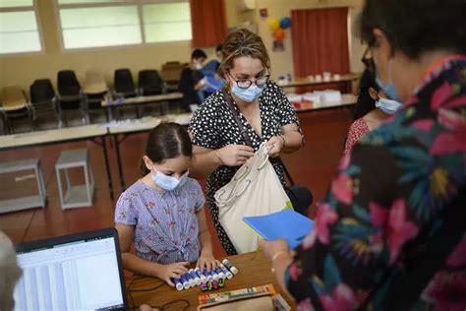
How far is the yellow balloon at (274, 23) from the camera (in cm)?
939.1
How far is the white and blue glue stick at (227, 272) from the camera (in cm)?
141.7
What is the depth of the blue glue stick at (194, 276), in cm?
139.6
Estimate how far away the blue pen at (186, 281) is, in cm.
138.2
